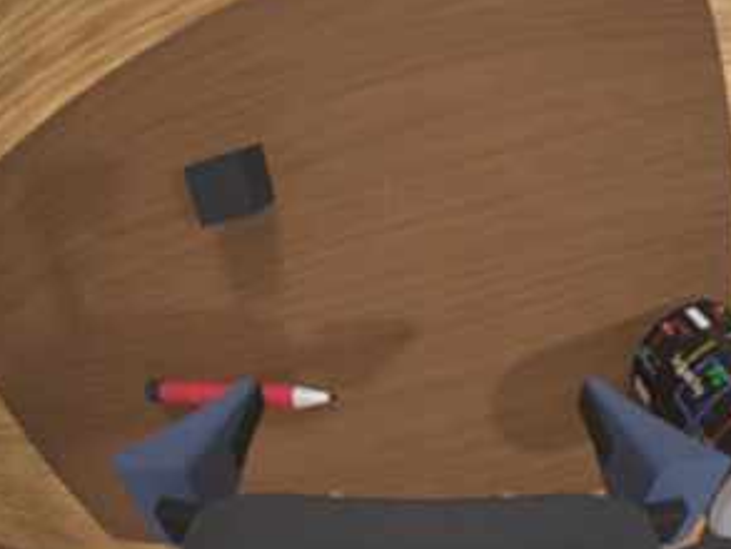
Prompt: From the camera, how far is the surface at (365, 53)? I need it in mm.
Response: 180 millimeters.

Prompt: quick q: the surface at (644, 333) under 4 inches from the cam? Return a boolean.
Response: False

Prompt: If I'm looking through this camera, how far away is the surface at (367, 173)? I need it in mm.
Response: 200 millimeters.

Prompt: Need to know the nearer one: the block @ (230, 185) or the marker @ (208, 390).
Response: The block.

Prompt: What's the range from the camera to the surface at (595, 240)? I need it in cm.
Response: 19.7 centimeters.

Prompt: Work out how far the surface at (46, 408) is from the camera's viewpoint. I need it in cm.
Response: 30.0 centimeters.

